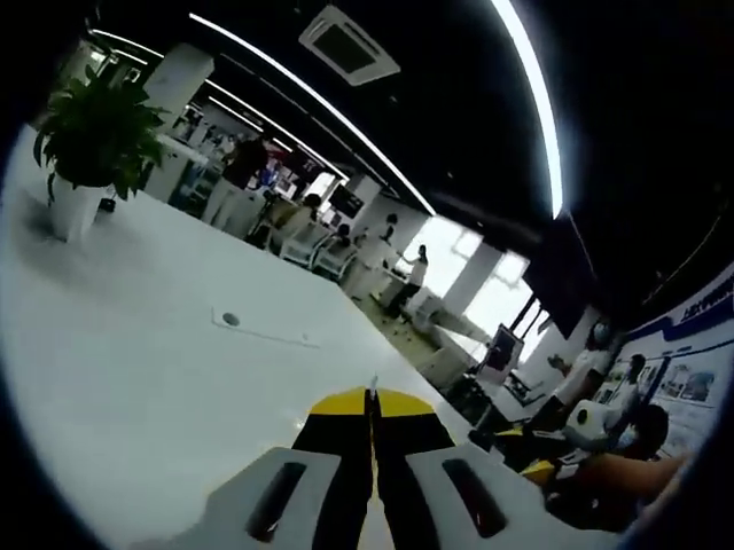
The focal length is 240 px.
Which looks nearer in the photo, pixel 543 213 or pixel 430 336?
pixel 543 213

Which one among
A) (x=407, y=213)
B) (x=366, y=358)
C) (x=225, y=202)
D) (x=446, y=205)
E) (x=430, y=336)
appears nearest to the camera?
(x=366, y=358)

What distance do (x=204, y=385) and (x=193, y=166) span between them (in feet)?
9.95

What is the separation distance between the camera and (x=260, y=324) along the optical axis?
532mm

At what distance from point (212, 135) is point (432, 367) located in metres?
6.46

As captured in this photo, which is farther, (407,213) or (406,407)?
(407,213)

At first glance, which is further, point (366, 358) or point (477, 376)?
point (477, 376)

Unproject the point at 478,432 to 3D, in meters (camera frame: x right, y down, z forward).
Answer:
(0.343, 0.503, 0.602)

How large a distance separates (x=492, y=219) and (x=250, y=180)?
13.776 feet

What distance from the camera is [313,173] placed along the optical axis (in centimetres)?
332.1

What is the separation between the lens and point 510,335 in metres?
0.92

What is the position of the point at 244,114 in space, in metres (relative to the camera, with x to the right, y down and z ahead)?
(-3.114, -3.975, 4.386)

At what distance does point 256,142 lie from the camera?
215.9cm

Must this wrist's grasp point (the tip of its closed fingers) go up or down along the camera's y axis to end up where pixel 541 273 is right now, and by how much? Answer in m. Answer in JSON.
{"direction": "up", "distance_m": 0.059}

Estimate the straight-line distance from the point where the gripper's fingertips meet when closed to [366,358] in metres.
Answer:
0.65

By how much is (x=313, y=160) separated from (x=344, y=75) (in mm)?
1425

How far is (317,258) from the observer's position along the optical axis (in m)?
3.27

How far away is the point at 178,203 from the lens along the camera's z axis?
7.301ft

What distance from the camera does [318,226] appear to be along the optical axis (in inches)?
106.00

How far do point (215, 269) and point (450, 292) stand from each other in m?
5.06

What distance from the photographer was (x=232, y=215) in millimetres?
2530

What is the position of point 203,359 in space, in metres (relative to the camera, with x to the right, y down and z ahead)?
(-0.281, 0.140, 0.317)

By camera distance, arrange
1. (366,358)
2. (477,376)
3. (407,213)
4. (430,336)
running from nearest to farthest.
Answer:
(366,358)
(477,376)
(430,336)
(407,213)

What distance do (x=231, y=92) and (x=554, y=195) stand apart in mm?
6488

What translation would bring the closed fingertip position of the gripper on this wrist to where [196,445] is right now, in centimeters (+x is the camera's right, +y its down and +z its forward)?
(-21.0, 15.6, 5.6)

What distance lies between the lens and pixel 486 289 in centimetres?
474.4

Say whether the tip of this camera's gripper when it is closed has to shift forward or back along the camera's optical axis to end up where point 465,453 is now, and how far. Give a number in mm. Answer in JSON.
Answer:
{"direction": "back", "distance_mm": 75}
